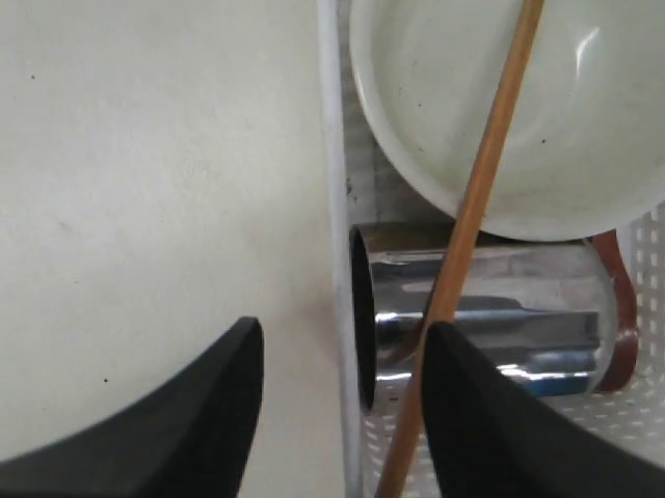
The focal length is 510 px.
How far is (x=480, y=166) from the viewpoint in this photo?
6.58 inches

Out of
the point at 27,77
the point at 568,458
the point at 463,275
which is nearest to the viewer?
the point at 568,458

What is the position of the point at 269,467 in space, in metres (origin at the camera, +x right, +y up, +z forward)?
(-0.027, -0.102, 0.220)

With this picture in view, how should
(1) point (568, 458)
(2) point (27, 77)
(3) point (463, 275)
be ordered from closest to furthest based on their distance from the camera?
(1) point (568, 458) → (3) point (463, 275) → (2) point (27, 77)

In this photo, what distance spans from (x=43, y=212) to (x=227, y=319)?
0.084 meters

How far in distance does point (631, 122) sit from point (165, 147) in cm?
18.7

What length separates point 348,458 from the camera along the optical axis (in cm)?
22.3

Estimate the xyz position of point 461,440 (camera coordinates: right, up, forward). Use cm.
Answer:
(2.3, -3.7, 9.0)

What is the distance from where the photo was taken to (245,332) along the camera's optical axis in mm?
105

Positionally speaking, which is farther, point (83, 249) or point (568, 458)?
point (83, 249)

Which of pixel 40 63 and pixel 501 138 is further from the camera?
pixel 40 63

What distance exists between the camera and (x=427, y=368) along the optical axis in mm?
114

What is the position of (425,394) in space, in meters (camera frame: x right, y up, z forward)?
(0.021, -0.038, 0.116)

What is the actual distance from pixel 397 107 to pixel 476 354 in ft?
0.434

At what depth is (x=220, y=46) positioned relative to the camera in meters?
0.207

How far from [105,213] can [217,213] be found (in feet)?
0.144

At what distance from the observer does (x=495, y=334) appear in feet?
0.534

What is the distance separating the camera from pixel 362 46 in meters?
0.171

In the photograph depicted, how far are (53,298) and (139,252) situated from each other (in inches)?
1.50

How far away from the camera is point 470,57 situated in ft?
0.701

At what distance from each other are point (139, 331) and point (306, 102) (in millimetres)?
116

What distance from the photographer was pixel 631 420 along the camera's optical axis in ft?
0.775
